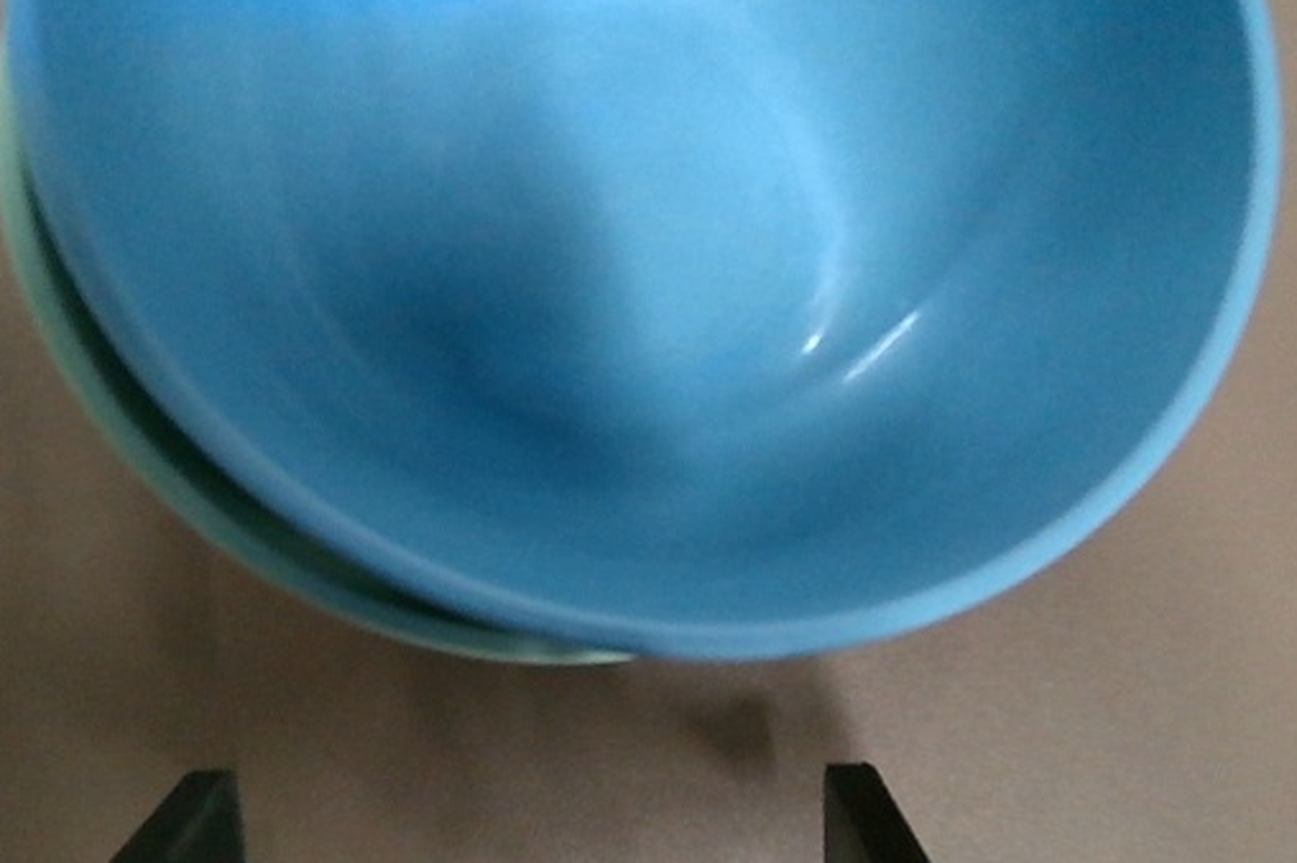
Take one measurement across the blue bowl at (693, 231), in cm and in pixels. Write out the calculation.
Real size ≈ 16.3 cm
Edge pixels: (49, 229), (1270, 229)
Size in pixels = 1270 - 49 = 1221 px
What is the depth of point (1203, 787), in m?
0.174
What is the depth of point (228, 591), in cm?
17.6
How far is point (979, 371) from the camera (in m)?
0.157
